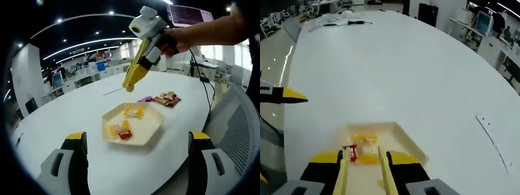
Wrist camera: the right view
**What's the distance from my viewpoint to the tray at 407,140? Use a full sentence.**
Relative to the camera, the tray at 407,140 sits at a depth of 27.1cm.

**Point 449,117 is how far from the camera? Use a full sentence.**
The camera is separated from point 449,117 by 36.0cm.

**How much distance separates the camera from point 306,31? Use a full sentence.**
Looking through the camera, point 306,31 is about 78.4cm away.

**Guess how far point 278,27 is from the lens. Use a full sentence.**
In camera coordinates, point 278,27 has a depth of 320.4cm.

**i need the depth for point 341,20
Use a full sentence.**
Looking through the camera, point 341,20 is about 94.8cm away.

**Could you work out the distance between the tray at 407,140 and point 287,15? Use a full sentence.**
The estimated distance from point 287,15 to the tray at 407,140 is 655.0cm.

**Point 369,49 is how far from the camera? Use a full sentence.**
The distance from the camera to point 369,49 is 58.6cm.

